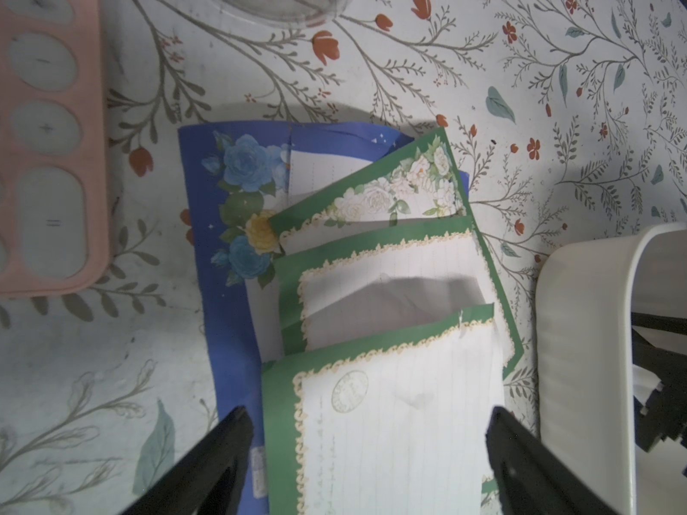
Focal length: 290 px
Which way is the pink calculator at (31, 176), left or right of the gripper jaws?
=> left
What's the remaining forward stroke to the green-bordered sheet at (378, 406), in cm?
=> 3 centimetres
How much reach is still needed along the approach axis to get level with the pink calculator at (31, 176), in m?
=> 0.03 metres
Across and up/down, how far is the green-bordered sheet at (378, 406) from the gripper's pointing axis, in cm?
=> right by 1 centimetre, down by 4 centimetres
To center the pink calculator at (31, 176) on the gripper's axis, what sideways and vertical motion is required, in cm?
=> left by 11 centimetres, up by 7 centimetres
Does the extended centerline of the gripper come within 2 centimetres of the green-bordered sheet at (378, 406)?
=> no
